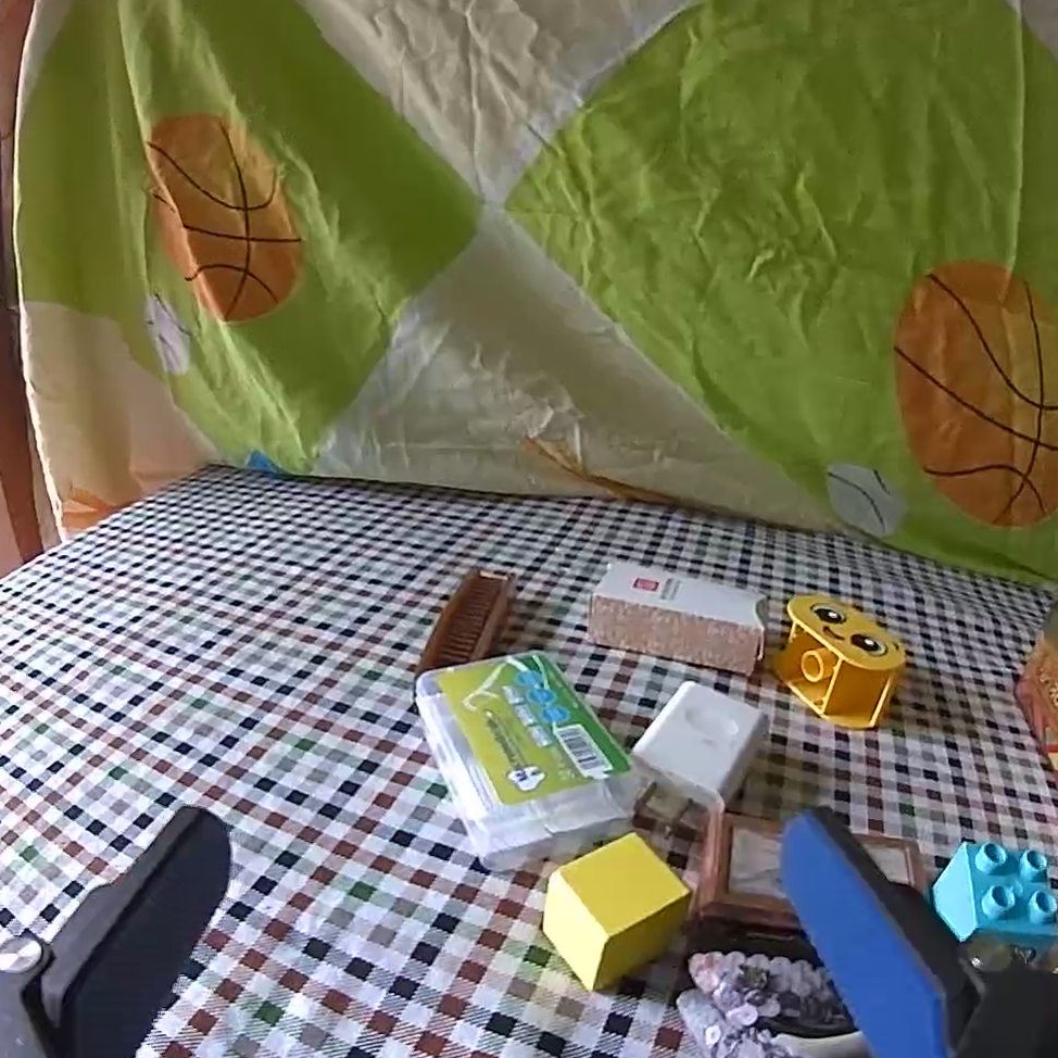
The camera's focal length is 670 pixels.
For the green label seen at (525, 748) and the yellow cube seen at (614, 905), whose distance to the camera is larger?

The green label

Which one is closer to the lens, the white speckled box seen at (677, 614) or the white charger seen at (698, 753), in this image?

The white charger

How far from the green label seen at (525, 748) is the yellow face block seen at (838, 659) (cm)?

14.0cm

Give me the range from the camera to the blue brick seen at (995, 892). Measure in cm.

13.2cm

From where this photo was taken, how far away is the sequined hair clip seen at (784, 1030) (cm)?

11.7cm

